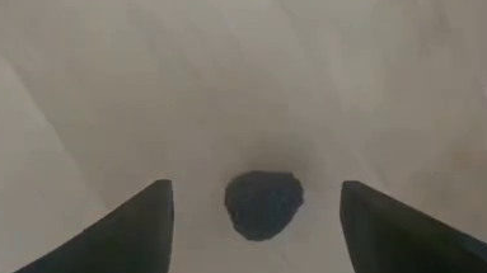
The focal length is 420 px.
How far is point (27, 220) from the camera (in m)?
0.155
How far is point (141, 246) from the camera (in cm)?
7.0
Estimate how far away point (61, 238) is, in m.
0.155
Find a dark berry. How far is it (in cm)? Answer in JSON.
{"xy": [265, 205], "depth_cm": 14.2}
